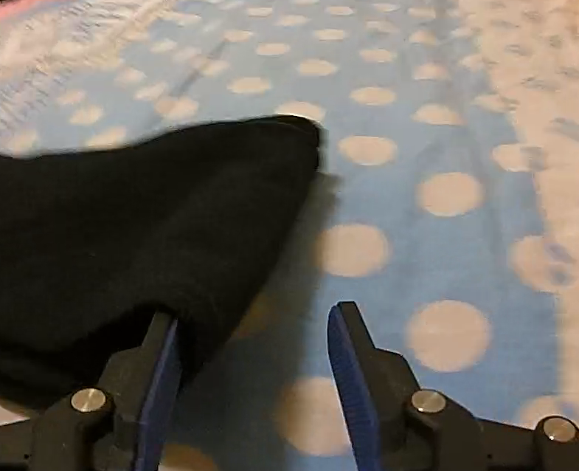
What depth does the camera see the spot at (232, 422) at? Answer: 6.3 in
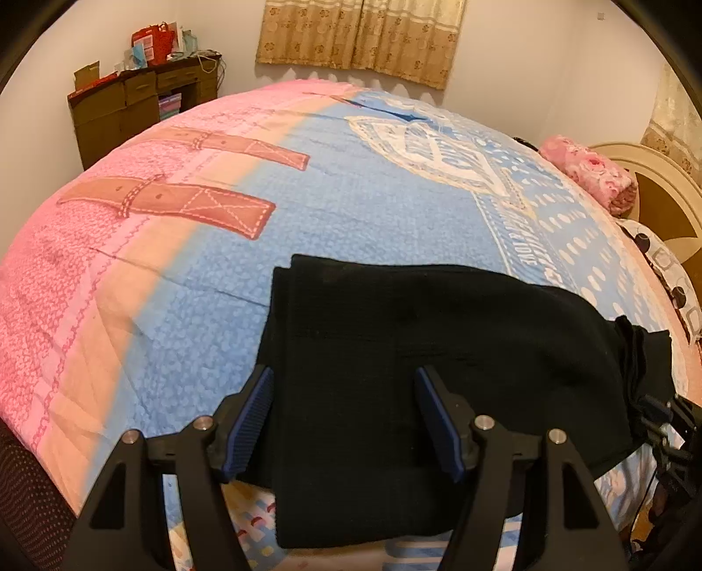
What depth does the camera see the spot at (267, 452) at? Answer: 3.7 in
